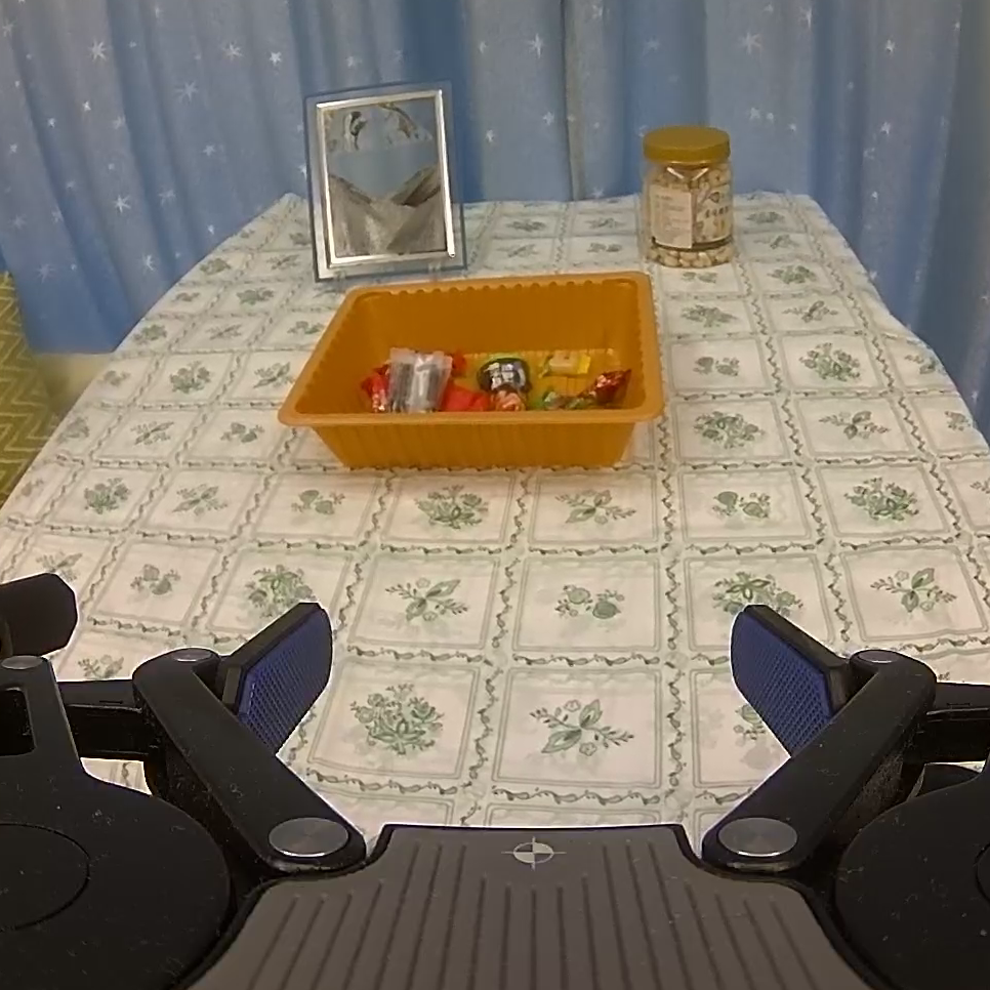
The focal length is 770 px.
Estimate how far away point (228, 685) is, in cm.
9.0
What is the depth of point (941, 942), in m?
0.04
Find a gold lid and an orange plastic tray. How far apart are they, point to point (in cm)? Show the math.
Gold lid: pixel (678, 147), depth ≈ 75.2 cm
Orange plastic tray: pixel (599, 313), depth ≈ 67.1 cm
Offset in the image plane ≈ 21.4 cm
Depth offset = 75.2 - 67.1 = 8.1 cm
Straight-line distance = √(offset in the image plane² + depth offset²) = √(21.4² + 8.1²) = 22.9 cm
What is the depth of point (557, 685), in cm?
40.7
